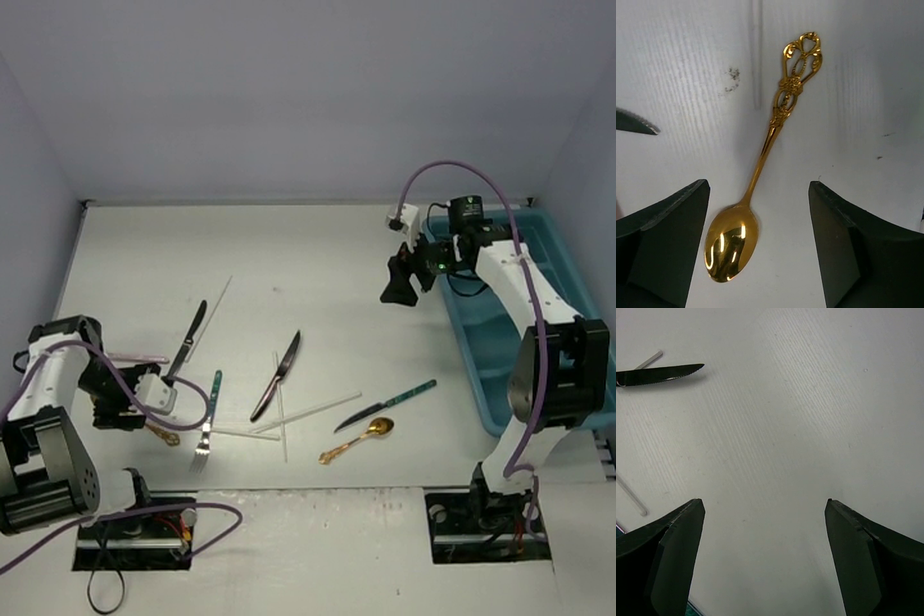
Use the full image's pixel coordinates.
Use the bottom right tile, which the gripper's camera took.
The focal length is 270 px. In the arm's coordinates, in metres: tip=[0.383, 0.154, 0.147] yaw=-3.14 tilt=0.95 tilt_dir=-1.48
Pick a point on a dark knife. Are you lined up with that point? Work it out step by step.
Dark knife: pixel (624, 375)
Going straight down, the gripper lands at: (780, 498)
Gap right in the image ≈ -0.186 m
Gap up in the image ≈ 0.147 m
Image right, in the arm's axes = (cos(yaw), sin(yaw)) = (cos(-3.14), sin(-3.14)) = (-1.000, -0.002)
Image up, in the arm's axes = (-sin(yaw), cos(yaw)) = (0.002, -1.000)
Move = gap right * image right + gap up * image up = -0.186 * (-1.000, -0.002) + 0.147 * (0.002, -1.000) = (0.186, -0.147) m
Goal = tip + move = (0.383, 0.154) + (0.186, -0.147) = (0.569, 0.007) m
Length of the move = sqrt(0.186^2 + (-0.147)^2) = 0.237 m
Lined up (within 0.02 m)? 0.237 >= 0.02, so no
